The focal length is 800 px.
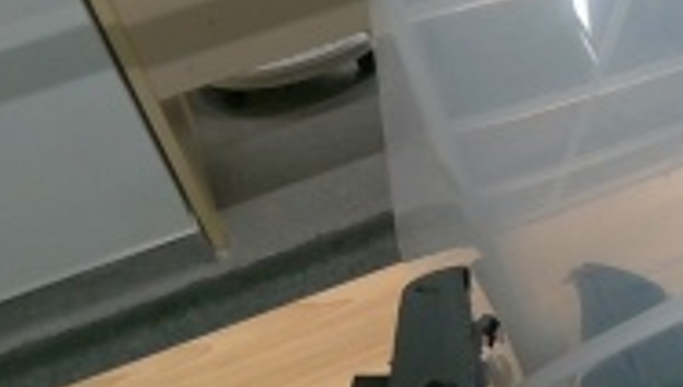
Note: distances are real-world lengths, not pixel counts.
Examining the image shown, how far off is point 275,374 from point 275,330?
0.035 metres

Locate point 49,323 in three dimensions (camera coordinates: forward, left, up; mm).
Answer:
(1525, 535, -244)

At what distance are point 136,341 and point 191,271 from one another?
18.0 cm

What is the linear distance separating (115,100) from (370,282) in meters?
1.001

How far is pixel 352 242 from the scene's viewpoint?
4.926 ft

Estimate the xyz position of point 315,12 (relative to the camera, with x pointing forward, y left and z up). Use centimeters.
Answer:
(141.8, 3.8, 30.5)

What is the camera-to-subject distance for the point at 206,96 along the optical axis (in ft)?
6.990

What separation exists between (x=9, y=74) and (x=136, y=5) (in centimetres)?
22.1

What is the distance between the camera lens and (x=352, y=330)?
17.57 inches

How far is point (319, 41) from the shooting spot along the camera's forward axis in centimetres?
144.4

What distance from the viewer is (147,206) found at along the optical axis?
1487 mm

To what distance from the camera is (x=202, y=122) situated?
202.9 cm

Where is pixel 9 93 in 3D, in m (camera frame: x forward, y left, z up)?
(1.330, 0.509, 0.150)

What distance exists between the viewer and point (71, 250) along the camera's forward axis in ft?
4.890

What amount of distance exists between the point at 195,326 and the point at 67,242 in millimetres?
276

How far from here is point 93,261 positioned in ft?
4.963

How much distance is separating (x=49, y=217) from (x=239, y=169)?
46.8 centimetres

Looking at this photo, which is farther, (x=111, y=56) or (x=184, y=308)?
(x=184, y=308)

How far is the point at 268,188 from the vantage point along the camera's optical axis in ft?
5.639
